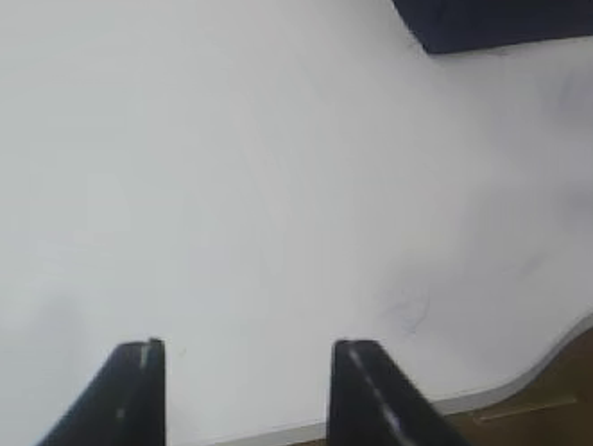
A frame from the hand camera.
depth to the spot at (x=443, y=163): 420 millimeters
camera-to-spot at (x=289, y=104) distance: 445 millimeters
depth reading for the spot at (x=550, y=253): 392 millimeters
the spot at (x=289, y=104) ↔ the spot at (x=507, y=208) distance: 119 millimeters
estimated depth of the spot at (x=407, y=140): 428 millimeters
